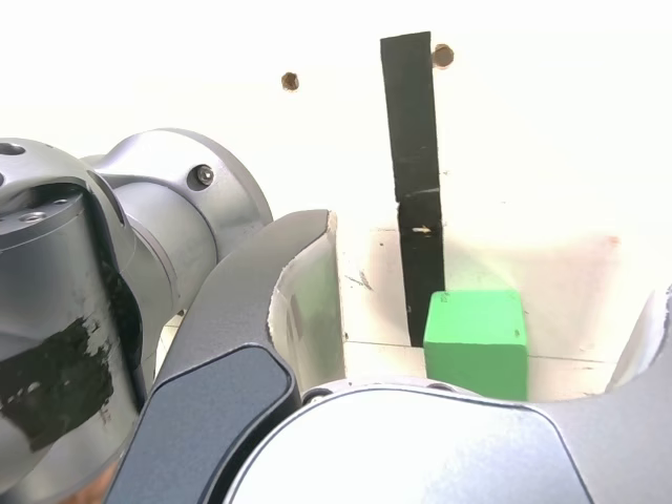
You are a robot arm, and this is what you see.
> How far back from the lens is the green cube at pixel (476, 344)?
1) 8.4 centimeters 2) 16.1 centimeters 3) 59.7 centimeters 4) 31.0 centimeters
2
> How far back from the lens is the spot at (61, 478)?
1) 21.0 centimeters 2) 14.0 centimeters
2
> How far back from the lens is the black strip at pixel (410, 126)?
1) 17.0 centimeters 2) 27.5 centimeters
1
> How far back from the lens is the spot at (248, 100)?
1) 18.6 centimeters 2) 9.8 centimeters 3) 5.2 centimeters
1
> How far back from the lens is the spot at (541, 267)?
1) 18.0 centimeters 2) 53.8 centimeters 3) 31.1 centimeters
1
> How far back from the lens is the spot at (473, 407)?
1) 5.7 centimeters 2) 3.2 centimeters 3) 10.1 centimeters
1
